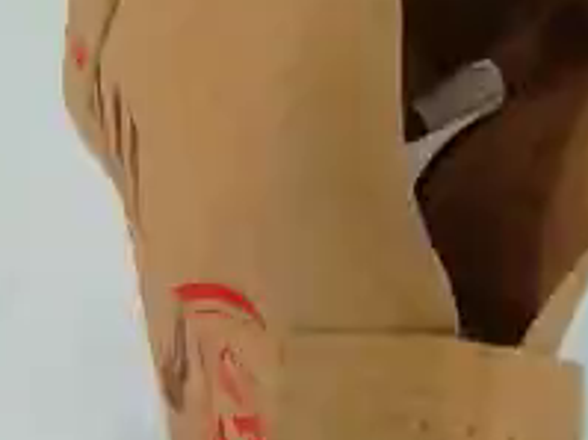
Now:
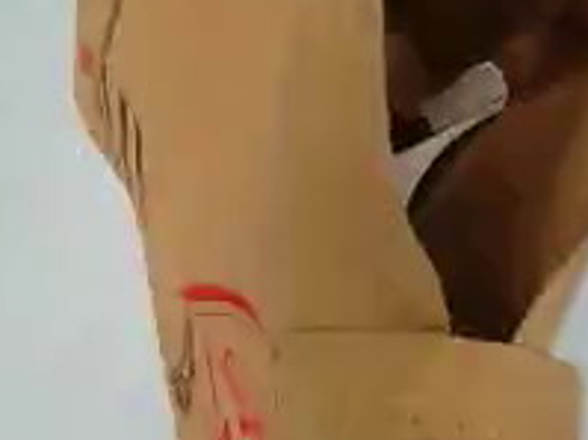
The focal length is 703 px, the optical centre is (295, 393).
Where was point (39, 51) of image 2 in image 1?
out of view
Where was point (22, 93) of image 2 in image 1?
out of view
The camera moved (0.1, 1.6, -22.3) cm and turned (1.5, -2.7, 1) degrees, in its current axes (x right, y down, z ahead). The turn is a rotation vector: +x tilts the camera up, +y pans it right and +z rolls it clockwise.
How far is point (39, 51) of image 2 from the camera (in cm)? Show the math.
In image 1: out of view, so can't triangulate
Depth by eye ~ 88.8 cm
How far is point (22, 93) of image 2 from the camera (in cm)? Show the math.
In image 1: out of view, so can't triangulate
Depth by eye ~ 90.2 cm
